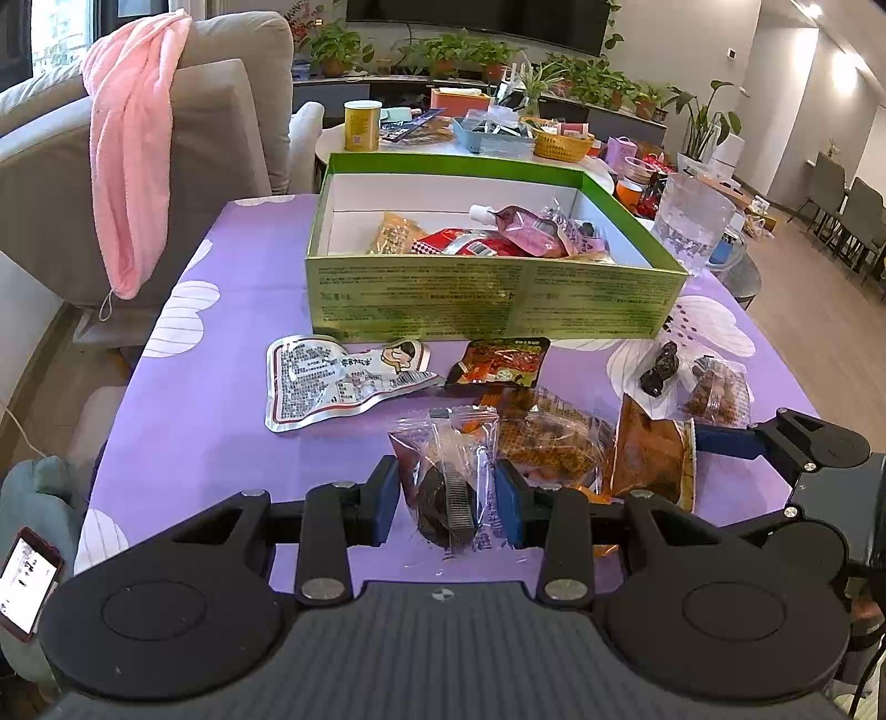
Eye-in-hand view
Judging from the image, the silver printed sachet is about 11 cm long.
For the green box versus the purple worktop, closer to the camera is the purple worktop.
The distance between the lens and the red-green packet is 26 cm.
